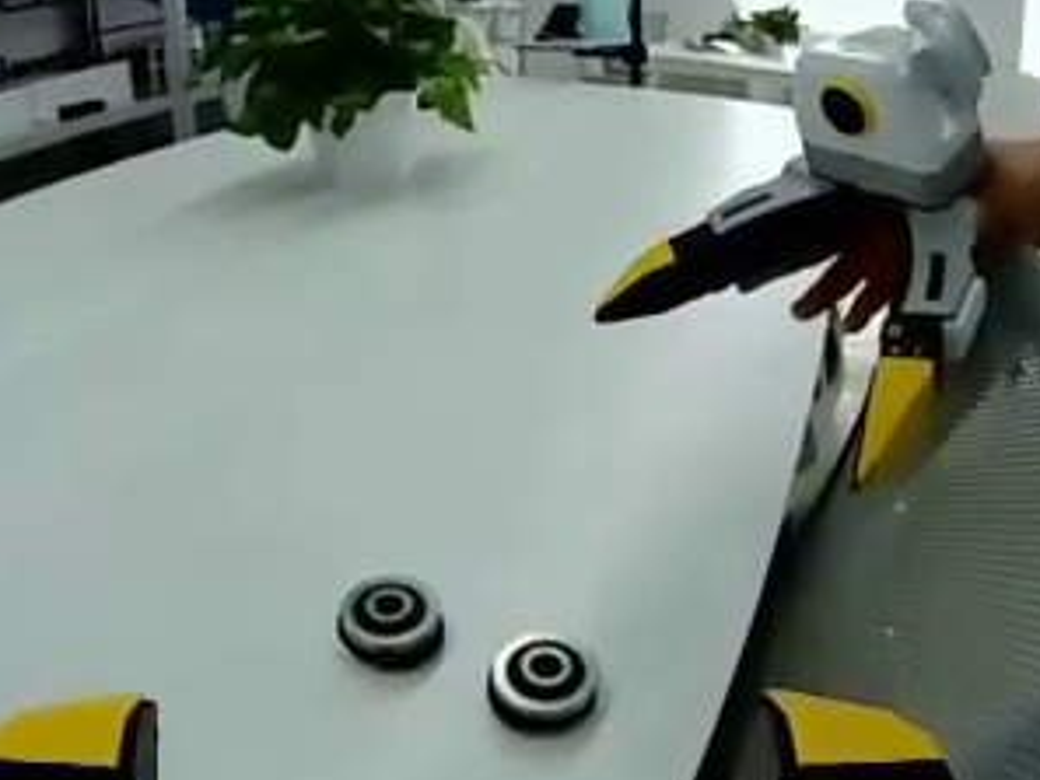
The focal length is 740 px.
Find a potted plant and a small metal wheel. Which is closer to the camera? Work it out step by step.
Potted plant: pixel (341, 61), depth ≈ 84.5 cm
Small metal wheel: pixel (386, 620), depth ≈ 28.9 cm
Depths: 28.9 < 84.5
Closer to the camera: small metal wheel
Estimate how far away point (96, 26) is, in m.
2.487
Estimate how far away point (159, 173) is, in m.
1.103
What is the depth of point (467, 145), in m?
1.169
